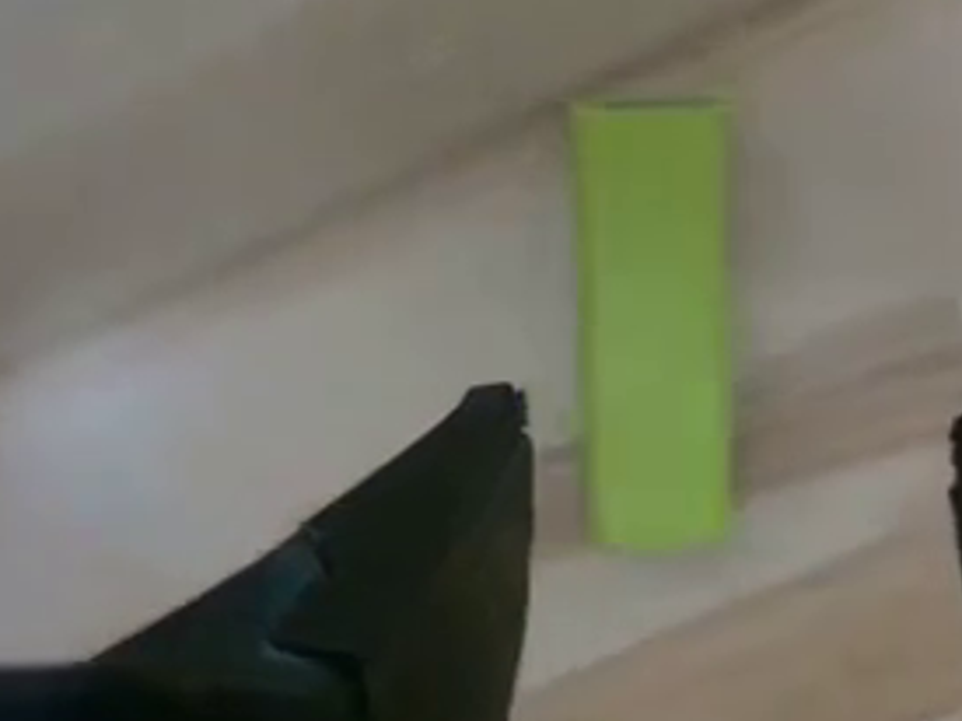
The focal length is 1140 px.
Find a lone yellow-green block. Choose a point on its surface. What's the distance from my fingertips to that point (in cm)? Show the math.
Where the fingertips would meet: at (748, 437), depth ≈ 11.0 cm
Lone yellow-green block: at (659, 313), depth ≈ 18.5 cm
Forward = object depth - fingertip depth = 18.5 - 11.0 = 7.5 cm
Right of the fingertips ≈ -0.7 cm
Down from the fingertips ≈ -0.7 cm
Total distance = √(forward² + right² + down²) = √(7.5² + (-0.7)² + (-0.7)²) = 7.6 cm
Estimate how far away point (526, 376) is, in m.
0.201
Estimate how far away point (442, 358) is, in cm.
20.0
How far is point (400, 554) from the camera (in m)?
0.071
